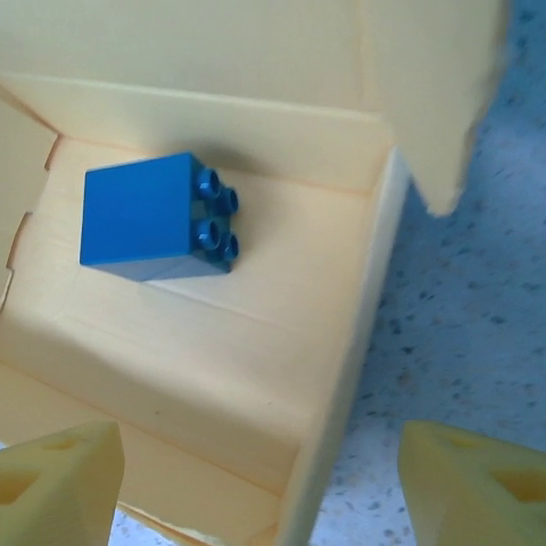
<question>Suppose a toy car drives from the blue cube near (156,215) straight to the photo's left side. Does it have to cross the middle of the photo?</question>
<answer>no</answer>
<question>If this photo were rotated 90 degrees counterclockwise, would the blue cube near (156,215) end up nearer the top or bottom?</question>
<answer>bottom</answer>
